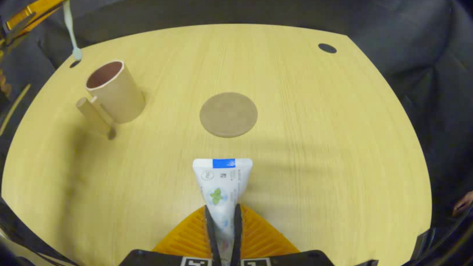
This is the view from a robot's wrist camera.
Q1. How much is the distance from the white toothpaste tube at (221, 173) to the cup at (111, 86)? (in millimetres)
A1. 203

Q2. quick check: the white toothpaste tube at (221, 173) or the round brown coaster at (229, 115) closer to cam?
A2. white toothpaste tube

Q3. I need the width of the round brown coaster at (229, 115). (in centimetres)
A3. 8.4

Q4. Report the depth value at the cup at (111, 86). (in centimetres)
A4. 21.2

